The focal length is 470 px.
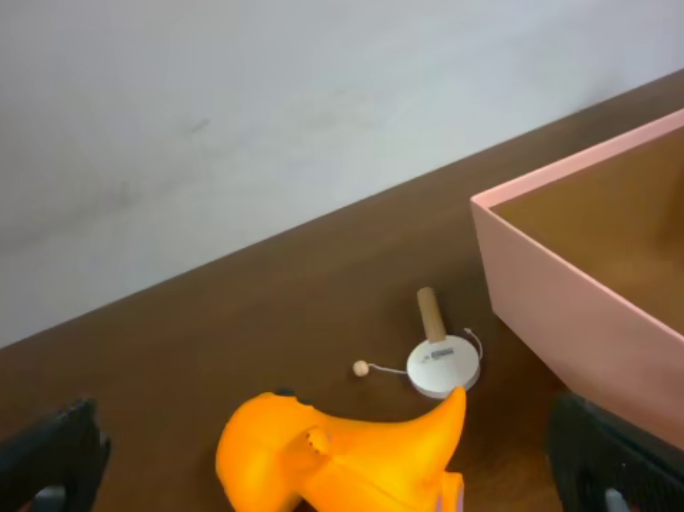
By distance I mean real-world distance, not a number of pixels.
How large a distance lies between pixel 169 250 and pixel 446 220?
1.180ft

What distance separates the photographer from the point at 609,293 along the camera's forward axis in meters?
0.208

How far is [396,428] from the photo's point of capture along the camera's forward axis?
0.761 ft

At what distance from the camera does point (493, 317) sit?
35.9 cm

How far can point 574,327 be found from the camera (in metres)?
0.242

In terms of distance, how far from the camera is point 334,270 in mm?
501

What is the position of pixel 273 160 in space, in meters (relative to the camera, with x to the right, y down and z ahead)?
(-0.088, -0.122, 0.591)

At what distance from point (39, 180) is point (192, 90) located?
213 millimetres

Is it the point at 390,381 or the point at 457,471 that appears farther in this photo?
the point at 390,381

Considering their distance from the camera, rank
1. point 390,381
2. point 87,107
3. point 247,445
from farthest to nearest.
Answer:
point 87,107, point 390,381, point 247,445

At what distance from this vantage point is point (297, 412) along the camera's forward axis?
25.6cm

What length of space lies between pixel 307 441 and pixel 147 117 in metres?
0.454

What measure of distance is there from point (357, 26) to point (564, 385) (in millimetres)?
452

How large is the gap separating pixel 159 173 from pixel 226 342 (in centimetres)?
24.8

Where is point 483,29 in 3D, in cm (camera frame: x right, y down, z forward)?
(17.5, -28.2, 57.8)

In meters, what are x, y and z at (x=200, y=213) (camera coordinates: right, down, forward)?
(-0.184, -0.056, 0.599)

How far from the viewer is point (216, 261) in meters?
0.623

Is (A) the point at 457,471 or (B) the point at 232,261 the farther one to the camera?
(B) the point at 232,261

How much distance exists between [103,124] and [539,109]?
1.838 ft

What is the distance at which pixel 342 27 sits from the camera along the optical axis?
1.781 ft

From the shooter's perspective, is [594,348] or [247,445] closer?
[594,348]

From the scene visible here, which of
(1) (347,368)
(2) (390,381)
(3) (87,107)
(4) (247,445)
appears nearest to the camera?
(4) (247,445)

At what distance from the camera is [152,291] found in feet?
2.011
